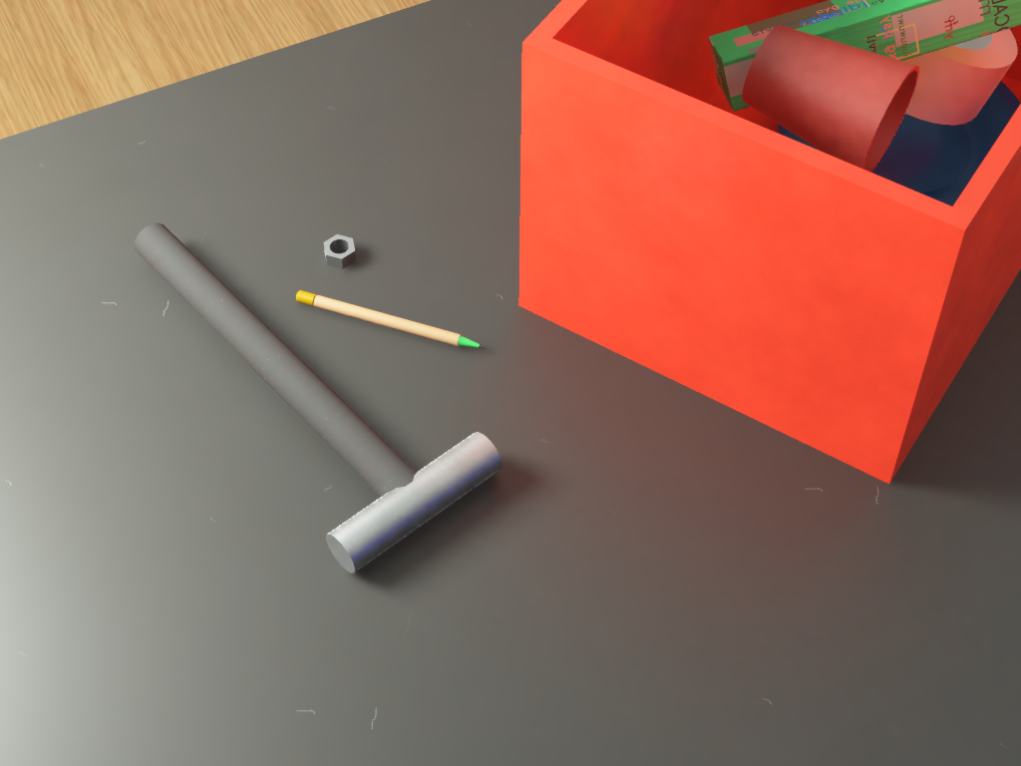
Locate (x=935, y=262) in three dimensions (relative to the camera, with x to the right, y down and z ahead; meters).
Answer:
(0.218, -0.062, 0.916)

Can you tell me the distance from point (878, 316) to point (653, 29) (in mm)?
256

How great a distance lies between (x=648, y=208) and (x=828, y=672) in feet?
0.909

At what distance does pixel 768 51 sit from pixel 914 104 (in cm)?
16.1

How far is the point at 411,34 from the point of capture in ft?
4.294

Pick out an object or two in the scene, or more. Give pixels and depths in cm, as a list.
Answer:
- nut (339, 245): 117.3 cm
- hammer (326, 414): 106.2 cm

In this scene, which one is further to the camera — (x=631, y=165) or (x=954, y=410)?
(x=954, y=410)

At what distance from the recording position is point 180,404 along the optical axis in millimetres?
1097

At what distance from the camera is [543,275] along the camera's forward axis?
3.643ft

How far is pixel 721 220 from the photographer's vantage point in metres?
0.985

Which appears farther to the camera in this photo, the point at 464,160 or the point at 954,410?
the point at 464,160

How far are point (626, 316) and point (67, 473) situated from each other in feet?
1.146

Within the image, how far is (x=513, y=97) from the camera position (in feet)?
4.159

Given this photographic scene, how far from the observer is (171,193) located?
1.208 meters

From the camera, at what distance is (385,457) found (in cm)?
104.2

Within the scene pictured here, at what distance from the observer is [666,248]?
1.027 metres

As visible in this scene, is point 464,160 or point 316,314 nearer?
point 316,314

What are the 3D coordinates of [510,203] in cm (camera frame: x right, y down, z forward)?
(0.0, -12.1, 120.3)
